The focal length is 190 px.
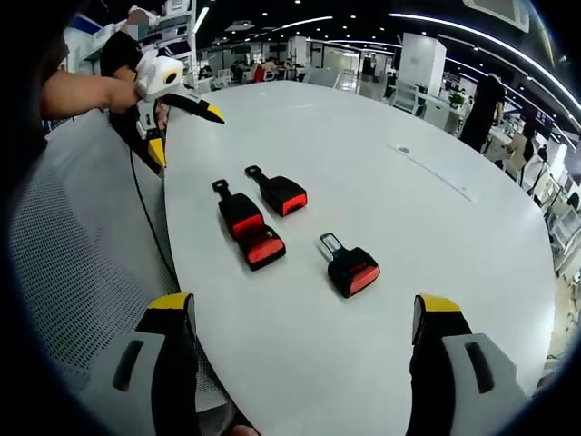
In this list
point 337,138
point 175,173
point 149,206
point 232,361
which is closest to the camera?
point 232,361

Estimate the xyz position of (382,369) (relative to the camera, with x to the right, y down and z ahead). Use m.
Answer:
(0.090, 0.160, 0.140)

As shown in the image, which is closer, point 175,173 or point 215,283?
point 215,283

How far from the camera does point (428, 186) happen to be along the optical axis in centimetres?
38.6

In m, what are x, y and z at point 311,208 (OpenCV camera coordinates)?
(0.024, -0.015, 0.310)

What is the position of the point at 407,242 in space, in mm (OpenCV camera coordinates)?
(172, 38, 264)

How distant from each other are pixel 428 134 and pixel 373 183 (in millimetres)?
598

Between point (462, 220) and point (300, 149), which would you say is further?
point (300, 149)

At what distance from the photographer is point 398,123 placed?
2.319 feet

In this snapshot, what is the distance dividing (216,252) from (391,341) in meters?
0.247

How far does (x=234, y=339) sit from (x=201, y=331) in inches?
1.59

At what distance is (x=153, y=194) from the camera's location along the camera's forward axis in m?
0.312

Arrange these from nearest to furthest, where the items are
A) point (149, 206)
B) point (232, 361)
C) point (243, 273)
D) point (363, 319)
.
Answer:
point (232, 361)
point (363, 319)
point (243, 273)
point (149, 206)

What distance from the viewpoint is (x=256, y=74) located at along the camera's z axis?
357.2 cm

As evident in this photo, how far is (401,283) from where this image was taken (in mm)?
214

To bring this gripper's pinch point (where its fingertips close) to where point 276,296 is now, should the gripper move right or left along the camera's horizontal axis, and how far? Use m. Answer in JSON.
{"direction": "left", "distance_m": 0.027}

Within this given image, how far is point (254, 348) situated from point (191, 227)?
20.4 cm

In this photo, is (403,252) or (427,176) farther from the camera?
(427,176)

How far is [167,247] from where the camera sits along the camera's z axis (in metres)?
0.248

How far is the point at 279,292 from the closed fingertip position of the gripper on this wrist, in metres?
0.089

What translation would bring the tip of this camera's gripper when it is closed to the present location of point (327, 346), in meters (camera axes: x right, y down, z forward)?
(0.027, 0.071, 0.038)

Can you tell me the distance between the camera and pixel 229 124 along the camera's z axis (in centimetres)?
58.8

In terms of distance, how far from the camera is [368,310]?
0.192 m

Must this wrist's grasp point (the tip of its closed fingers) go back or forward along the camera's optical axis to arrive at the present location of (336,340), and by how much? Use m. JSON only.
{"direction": "forward", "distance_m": 0.043}

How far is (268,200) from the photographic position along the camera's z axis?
30.5cm

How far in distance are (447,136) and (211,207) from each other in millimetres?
1107

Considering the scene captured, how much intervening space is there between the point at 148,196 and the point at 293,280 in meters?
0.317
